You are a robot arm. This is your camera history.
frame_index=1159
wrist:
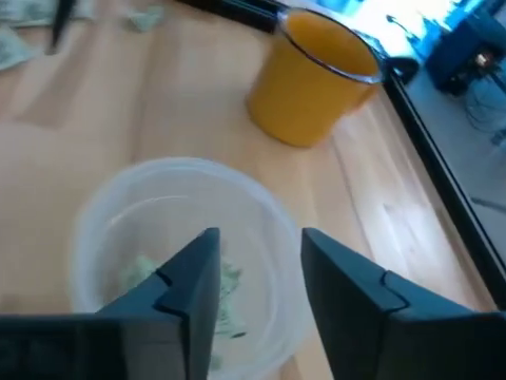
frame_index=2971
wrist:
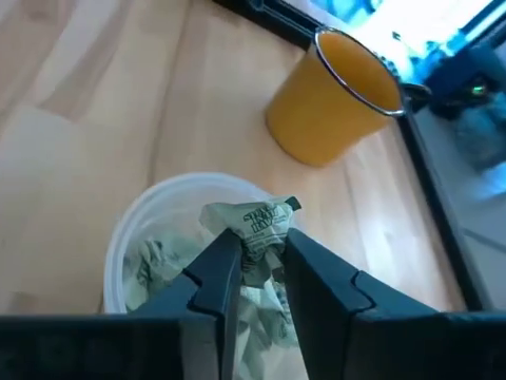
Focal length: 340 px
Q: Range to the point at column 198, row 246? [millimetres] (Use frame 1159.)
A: About 90 mm from the camera.
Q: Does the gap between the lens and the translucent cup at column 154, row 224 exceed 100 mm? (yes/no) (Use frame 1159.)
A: Yes.
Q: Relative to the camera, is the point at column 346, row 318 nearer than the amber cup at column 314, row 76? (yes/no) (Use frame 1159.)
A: Yes.
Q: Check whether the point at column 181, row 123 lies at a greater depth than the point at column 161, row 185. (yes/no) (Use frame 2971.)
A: Yes.
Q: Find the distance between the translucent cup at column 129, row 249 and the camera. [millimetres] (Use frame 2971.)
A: Maybe 140 mm.
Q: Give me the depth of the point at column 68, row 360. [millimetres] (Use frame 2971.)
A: That's 36 mm.
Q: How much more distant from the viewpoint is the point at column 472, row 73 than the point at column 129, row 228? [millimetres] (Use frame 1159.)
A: My estimate is 2932 mm.
